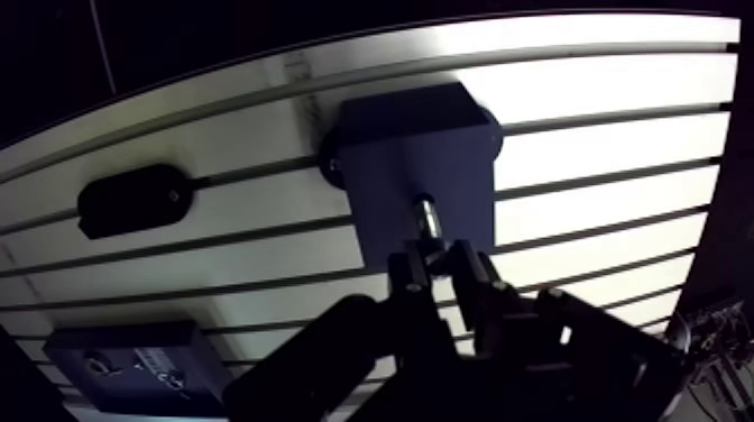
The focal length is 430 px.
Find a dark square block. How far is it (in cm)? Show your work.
Position in the image: (417, 152)
Endpoints: (341, 188), (494, 163)
Apparent span = √((494 - 341)² + (188 - 163)²) = 155 px
Physical span ≈ 7.6 cm
Depth = focal length × physical span / apparent span = 430 × 7.6 / 155 = 21.1 cm
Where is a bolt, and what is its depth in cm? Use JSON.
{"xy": [426, 221], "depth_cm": 19.6}
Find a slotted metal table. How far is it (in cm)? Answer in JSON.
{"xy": [606, 100], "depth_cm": 25.3}
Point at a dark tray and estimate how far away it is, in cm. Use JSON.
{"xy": [123, 358], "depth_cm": 39.7}
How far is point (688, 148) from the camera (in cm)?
27.1
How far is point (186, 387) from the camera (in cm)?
42.2
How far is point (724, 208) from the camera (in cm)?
143.0
